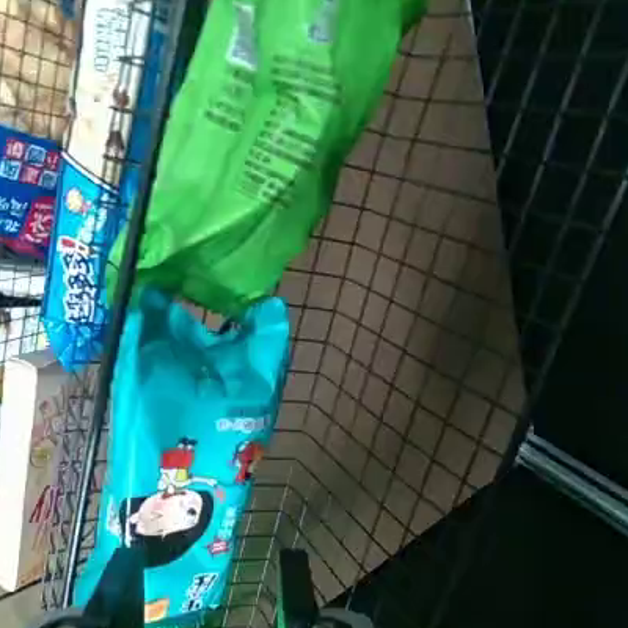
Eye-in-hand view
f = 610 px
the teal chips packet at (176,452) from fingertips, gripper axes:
left 1 cm, then up 3 cm, then forward 3 cm
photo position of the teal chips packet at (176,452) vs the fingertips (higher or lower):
higher
